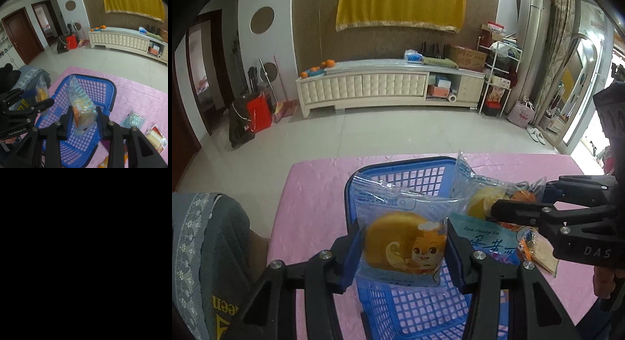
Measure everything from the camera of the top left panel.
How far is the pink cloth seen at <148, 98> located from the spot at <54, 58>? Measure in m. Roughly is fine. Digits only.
1.86
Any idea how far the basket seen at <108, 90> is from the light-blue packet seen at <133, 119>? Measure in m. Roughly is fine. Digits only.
0.14
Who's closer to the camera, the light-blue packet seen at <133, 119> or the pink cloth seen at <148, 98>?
light-blue packet
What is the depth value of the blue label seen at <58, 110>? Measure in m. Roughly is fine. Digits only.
0.26
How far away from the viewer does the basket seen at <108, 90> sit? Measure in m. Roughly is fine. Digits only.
0.24
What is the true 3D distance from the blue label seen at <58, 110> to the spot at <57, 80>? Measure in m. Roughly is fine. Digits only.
0.26
